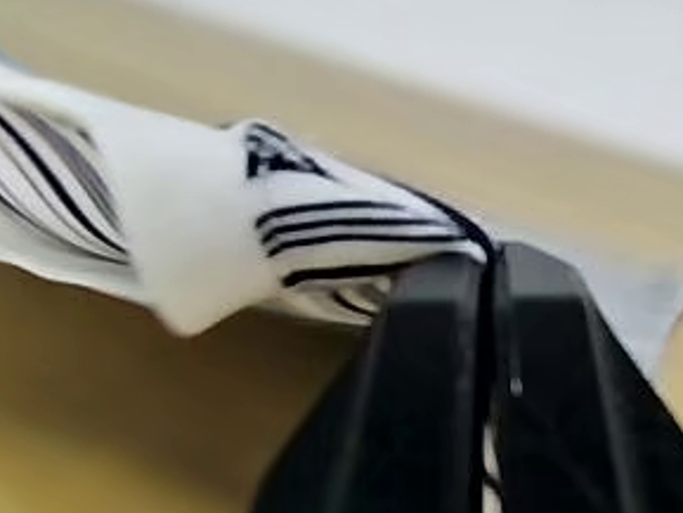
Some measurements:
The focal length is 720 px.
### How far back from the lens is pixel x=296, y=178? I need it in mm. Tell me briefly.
The camera is separated from pixel x=296, y=178 by 92 millimetres.

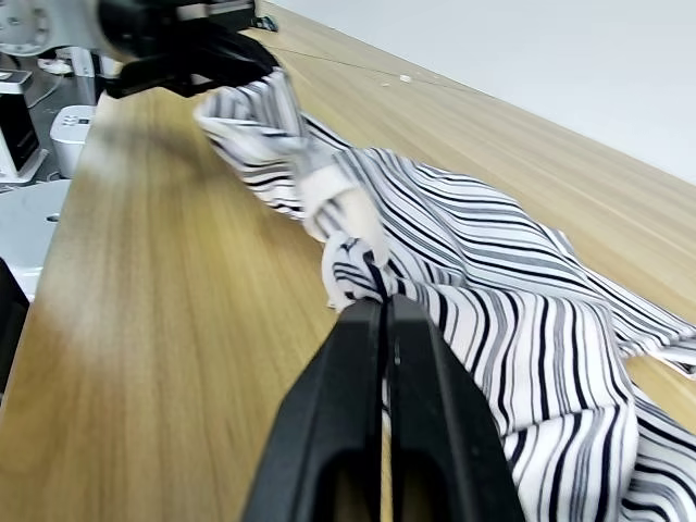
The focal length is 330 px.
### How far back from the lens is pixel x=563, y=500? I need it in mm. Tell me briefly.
The camera is separated from pixel x=563, y=500 by 121 millimetres.

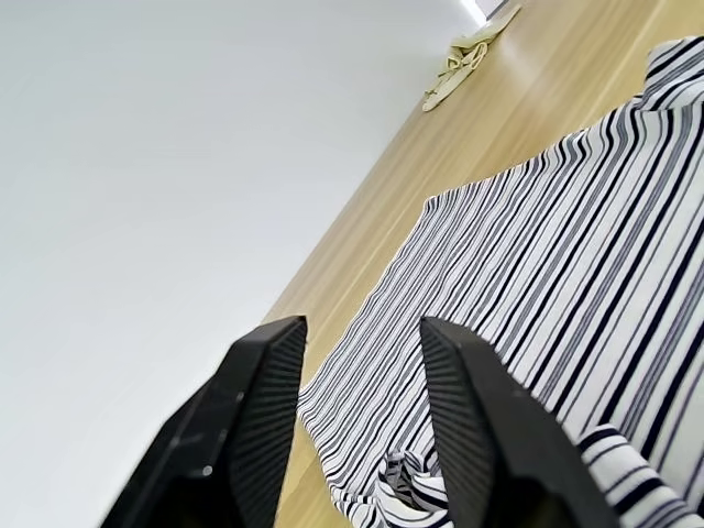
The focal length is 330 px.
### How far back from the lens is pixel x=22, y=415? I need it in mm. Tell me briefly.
The camera is separated from pixel x=22, y=415 by 538 millimetres.

